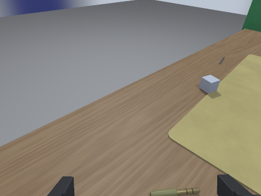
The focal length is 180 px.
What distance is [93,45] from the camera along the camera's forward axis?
2374 millimetres

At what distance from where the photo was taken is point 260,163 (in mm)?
272

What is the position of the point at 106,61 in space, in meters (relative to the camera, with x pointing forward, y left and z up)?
(2.007, 0.266, 0.402)

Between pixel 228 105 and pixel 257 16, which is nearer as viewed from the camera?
pixel 228 105

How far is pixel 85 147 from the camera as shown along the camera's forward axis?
11.21 inches

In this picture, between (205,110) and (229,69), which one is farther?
(229,69)

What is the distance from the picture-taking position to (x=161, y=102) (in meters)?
0.38

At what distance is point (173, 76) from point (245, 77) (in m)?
0.18

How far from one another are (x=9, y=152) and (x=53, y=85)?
4.626ft

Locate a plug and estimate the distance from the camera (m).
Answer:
(172, 192), 0.225 m

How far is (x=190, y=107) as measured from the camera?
37.4 centimetres

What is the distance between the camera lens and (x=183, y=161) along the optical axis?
0.893ft

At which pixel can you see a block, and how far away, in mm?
[209, 83], 401 mm

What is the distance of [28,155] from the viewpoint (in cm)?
26.8

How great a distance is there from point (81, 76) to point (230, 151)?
1.59 metres

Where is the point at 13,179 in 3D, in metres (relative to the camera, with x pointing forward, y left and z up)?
(0.239, 0.152, -0.106)

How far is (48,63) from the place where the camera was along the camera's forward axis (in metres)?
1.93

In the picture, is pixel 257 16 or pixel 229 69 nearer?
pixel 229 69

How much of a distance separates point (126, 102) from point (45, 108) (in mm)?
1133
